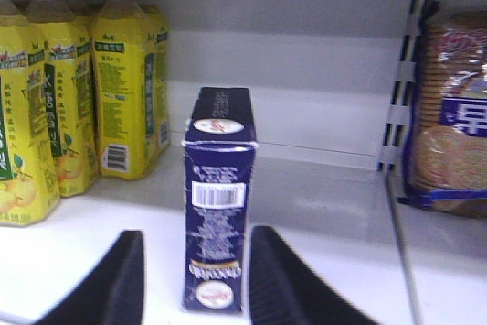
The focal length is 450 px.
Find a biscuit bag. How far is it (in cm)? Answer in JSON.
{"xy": [445, 153], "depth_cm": 41.7}
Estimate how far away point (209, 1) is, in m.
0.529
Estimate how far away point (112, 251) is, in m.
0.101
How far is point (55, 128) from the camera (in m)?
0.434
